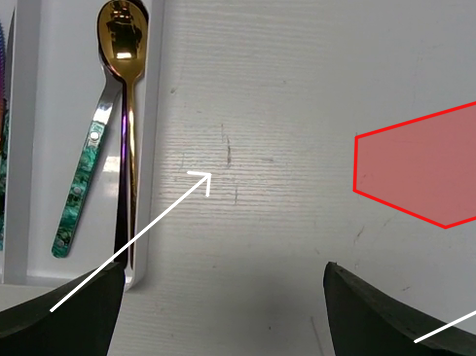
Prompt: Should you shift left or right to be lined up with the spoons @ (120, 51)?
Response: Left.

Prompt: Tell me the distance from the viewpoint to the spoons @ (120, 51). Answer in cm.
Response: 29.0cm.

